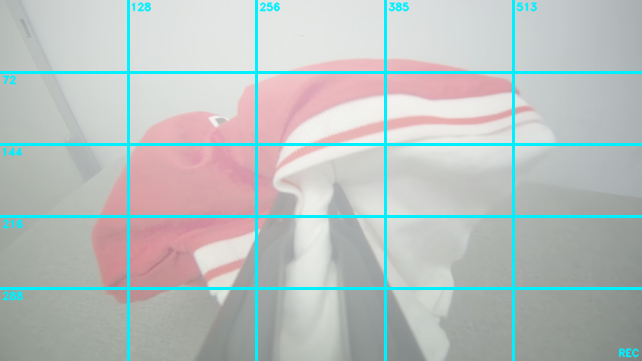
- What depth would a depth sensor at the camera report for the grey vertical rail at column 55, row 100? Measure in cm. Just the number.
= 58.5
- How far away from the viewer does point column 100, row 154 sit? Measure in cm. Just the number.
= 71.3
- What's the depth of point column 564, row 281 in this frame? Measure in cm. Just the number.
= 25.8
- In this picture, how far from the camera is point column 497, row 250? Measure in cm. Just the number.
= 28.5
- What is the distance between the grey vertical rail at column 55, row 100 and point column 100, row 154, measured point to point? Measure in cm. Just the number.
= 18.3
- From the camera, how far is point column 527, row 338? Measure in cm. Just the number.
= 20.8
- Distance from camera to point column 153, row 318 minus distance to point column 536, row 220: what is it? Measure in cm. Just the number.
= -13.2
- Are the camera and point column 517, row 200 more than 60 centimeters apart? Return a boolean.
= false
